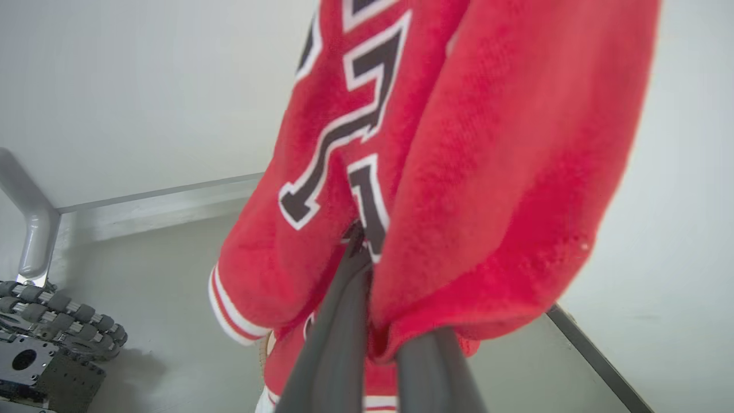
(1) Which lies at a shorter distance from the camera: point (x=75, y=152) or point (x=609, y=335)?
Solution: point (x=75, y=152)
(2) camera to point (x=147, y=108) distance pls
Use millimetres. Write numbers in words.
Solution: five hundred thirty millimetres
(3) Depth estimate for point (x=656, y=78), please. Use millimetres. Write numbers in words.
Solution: four hundred seventy-nine millimetres
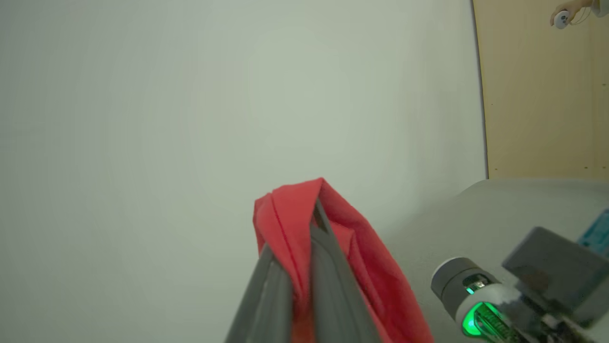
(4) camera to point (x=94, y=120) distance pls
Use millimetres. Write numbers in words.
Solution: three hundred ninety-one millimetres
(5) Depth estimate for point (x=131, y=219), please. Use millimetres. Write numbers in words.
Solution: four hundred twenty-four millimetres
